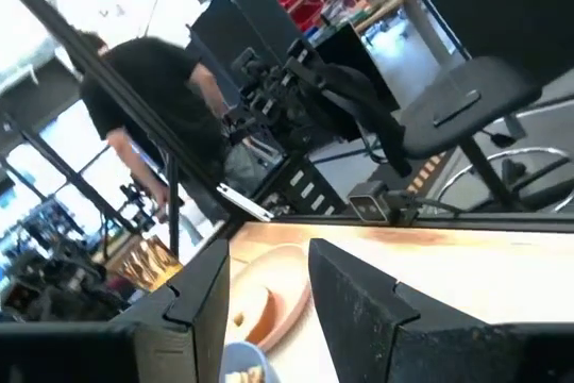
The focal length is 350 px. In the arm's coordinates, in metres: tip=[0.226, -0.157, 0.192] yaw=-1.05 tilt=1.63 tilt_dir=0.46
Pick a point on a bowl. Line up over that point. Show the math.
Bowl: at (245, 356)
Where the gripper would land: below the picture
Error right in the picture ≈ -0.131 m
Error up in the picture ≈ 0.184 m
Picture right, in the arm's axes = (cos(yaw), sin(yaw)) = (cos(-1.05), sin(-1.05)) = (0.498, -0.867)
Picture up, in the arm's axes = (-sin(yaw), cos(yaw)) = (0.867, 0.498)
Move = error right * picture right + error up * picture up = -0.131 * (0.498, -0.867) + 0.184 * (0.867, 0.498) = (0.094, 0.205) m
Goal = tip + move = (0.226, -0.157) + (0.094, 0.205) = (0.320, 0.048) m
Length of the move = sqrt(0.094^2 + 0.205^2) = 0.226 m
Lined up already (within 0.02 m)? 0.226 >= 0.02, so no
